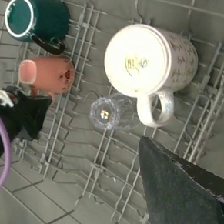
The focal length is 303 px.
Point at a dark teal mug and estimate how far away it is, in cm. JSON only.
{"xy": [35, 17], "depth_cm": 50.5}
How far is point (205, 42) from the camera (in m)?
0.423
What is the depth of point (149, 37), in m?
0.345
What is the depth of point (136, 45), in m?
0.356
